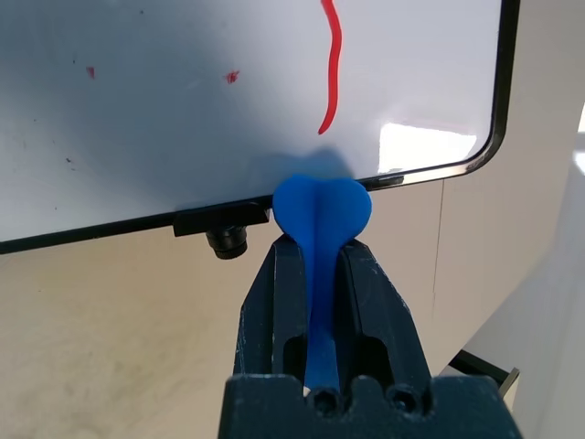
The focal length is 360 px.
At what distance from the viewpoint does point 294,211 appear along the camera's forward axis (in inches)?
4.12

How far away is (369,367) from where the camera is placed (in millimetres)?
80

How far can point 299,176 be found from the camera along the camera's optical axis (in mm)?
111

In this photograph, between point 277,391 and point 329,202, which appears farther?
point 329,202

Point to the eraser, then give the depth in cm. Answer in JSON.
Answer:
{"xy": [320, 208], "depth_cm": 10.4}

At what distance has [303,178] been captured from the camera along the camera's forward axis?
111mm

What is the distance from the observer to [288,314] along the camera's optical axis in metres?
0.081

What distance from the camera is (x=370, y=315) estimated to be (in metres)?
0.081

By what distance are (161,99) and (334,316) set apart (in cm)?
7.7

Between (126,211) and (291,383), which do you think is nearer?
(291,383)

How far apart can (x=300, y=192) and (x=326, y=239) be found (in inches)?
0.64

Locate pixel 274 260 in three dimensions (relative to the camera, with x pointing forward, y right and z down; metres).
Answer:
(0.098, -0.003, 0.011)

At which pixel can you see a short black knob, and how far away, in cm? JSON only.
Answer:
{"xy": [228, 241], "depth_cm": 11.2}

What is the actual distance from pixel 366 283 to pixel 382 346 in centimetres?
1.8

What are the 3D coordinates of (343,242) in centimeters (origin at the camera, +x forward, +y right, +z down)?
(10.3, 1.6, 0.7)

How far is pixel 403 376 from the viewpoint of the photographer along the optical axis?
0.231ft

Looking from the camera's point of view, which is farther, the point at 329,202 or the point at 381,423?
the point at 329,202

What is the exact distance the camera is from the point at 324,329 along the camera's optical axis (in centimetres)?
10.8

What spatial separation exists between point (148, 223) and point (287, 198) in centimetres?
4.4
